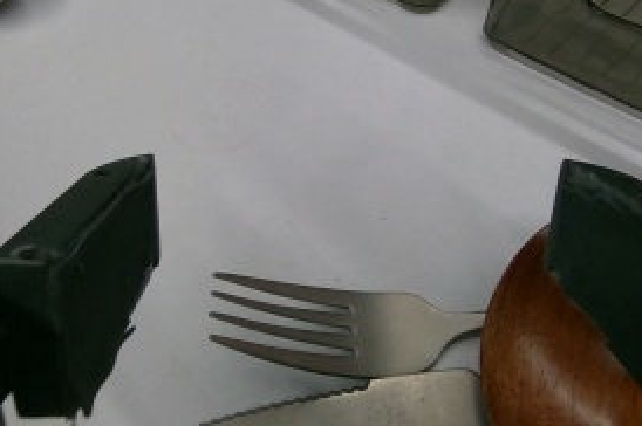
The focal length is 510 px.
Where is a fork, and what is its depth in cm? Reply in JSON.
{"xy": [387, 331], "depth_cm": 13.5}
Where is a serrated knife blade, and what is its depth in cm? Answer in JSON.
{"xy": [434, 396], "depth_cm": 12.3}
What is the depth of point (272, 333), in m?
0.137
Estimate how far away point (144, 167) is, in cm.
8.3
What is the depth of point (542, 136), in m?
0.179
